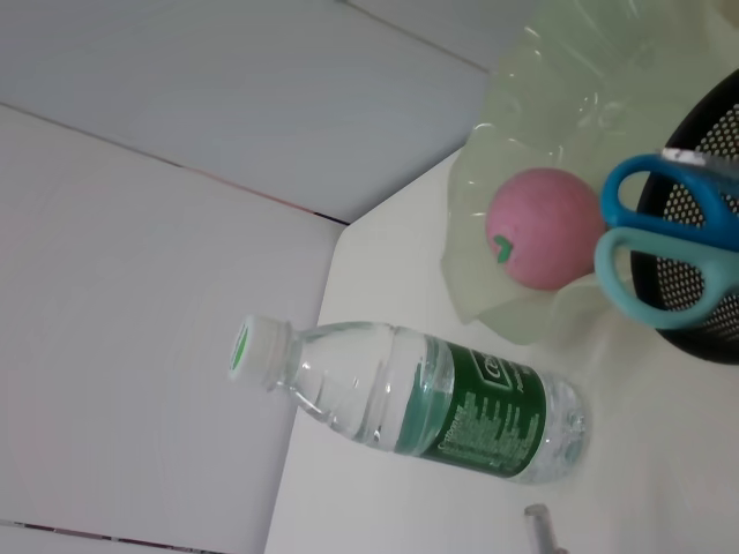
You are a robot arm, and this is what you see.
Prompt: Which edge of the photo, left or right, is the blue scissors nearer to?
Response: right

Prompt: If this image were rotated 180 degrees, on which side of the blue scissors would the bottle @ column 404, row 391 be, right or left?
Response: right

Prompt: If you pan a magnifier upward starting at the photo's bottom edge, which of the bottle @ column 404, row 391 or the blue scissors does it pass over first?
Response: the bottle

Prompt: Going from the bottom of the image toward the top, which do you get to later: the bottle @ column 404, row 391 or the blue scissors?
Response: the blue scissors

